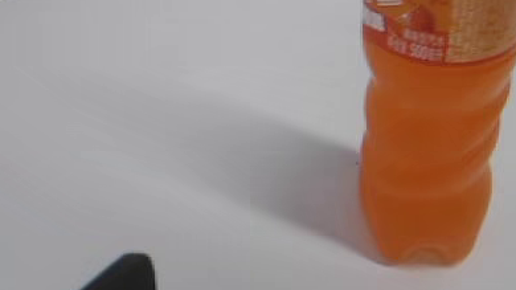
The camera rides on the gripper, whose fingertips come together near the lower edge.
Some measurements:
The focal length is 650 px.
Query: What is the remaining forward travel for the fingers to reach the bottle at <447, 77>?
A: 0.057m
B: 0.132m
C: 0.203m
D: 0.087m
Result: B: 0.132m
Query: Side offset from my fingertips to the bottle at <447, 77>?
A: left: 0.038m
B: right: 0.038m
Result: B: right: 0.038m
